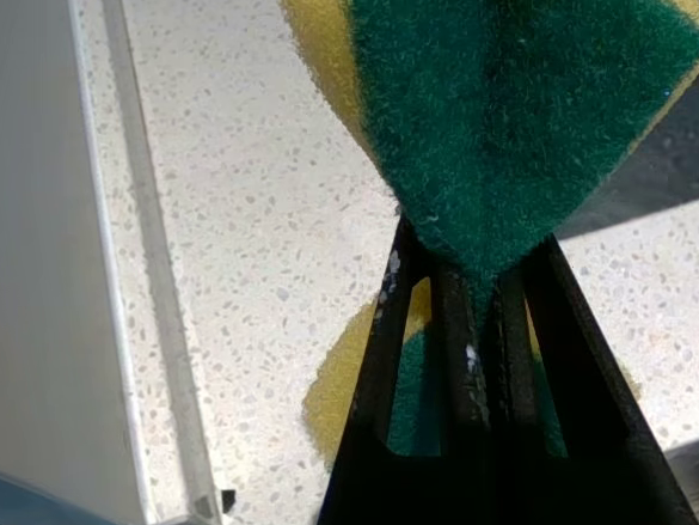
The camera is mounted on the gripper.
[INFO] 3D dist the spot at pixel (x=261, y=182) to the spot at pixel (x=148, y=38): 119 millimetres
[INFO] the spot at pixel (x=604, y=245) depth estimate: 338 millimetres
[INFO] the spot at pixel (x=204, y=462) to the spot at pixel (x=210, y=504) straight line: 19 millimetres
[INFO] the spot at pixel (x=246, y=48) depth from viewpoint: 418 millimetres
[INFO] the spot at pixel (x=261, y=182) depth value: 376 millimetres
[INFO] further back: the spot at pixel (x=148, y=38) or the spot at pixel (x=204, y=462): The spot at pixel (x=148, y=38)
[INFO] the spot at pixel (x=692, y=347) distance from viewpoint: 318 millimetres
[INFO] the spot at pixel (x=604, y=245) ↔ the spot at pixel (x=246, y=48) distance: 214 millimetres
